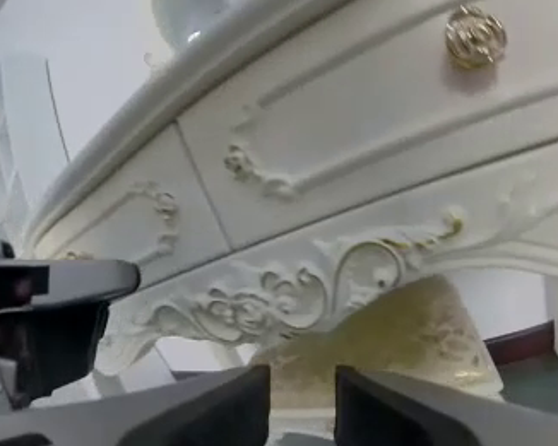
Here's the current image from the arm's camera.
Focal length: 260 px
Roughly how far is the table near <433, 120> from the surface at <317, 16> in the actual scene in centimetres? About 9.5 centimeters.
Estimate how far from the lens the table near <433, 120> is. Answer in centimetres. Roughly 13.0 centimeters from the viewpoint.
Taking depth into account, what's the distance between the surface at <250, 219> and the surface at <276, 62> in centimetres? It comes to 11.0 centimeters.
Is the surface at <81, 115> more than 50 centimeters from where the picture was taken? yep
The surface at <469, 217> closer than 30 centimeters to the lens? yep
